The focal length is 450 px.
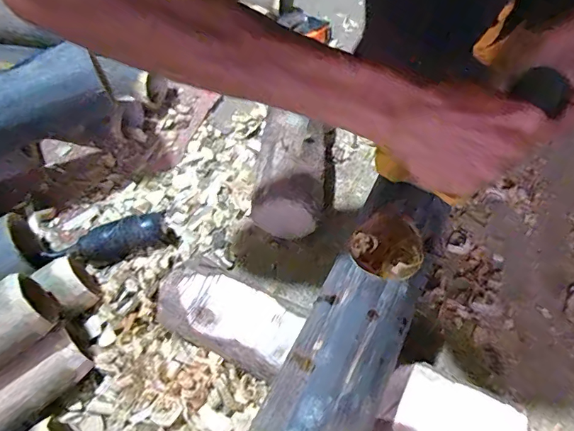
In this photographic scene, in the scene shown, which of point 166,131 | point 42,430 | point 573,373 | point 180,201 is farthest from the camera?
point 166,131

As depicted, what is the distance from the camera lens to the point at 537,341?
0.412m

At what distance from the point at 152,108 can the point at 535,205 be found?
467 millimetres

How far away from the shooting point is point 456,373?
40.2 cm

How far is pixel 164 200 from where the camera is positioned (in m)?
0.516

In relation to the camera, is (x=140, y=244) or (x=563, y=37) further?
(x=140, y=244)

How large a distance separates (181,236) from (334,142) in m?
0.213

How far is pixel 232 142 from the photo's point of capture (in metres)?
0.557

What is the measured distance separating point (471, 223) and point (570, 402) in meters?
0.183

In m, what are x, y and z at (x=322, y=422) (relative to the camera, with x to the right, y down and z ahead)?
(0.022, 0.128, 0.278)

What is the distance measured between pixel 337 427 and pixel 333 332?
0.059 meters

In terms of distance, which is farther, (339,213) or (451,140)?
(339,213)

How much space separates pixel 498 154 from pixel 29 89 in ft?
1.382

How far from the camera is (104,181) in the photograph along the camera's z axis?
537mm

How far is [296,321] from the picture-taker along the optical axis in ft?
1.246

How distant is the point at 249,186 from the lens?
1.703 ft

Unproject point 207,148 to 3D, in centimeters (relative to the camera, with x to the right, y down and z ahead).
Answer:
(-9.8, -8.2, 55.5)

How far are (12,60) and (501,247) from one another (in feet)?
2.113

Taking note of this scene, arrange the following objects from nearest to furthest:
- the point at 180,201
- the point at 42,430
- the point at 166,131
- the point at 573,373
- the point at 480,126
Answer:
the point at 480,126
the point at 42,430
the point at 573,373
the point at 180,201
the point at 166,131

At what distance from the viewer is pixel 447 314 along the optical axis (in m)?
0.432

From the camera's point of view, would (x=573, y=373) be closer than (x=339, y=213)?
Yes

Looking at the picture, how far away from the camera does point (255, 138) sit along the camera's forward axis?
0.557 meters

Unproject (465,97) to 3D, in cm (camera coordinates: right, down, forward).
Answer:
(11.2, -7.4, 28.3)
